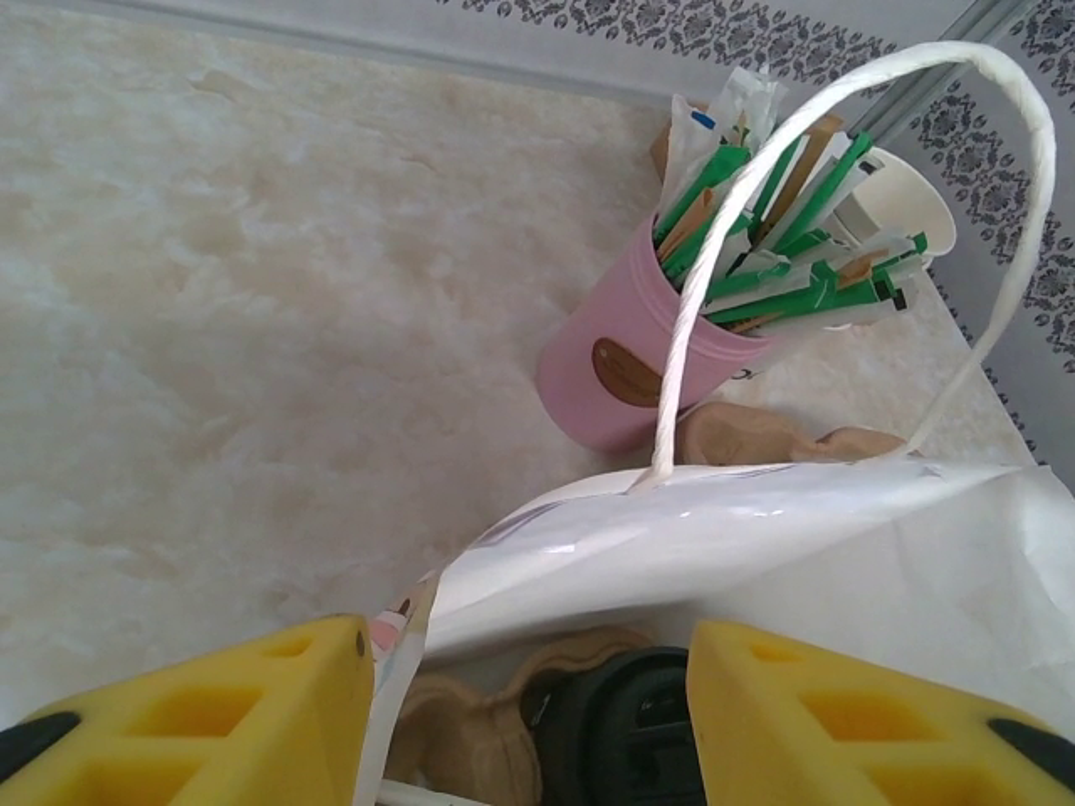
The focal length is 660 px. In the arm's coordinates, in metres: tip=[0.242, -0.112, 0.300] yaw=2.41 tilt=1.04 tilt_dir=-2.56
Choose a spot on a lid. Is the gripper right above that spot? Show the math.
Lid: at (672, 731)
Going straight down, the gripper lands at: (299, 753)
Gap right in the image ≈ 0.129 m
Gap up in the image ≈ 0.006 m
Image right, in the arm's axes = (cos(yaw), sin(yaw)) = (cos(2.41), sin(2.41)) = (-0.744, 0.668)
Image up, in the arm's axes = (-sin(yaw), cos(yaw)) = (-0.668, -0.744)
Move = gap right · image right + gap up · image up = 0.129 · (-0.744, 0.668) + 0.006 · (-0.668, -0.744) = (-0.100, 0.082) m
Goal = tip + move = (0.242, -0.112) + (-0.100, 0.082) = (0.142, -0.030) m
Distance to move = √((-0.100)² + 0.082²) = 0.129 m
Lined up (within 0.02 m)? 0.129 ≥ 0.02, so no
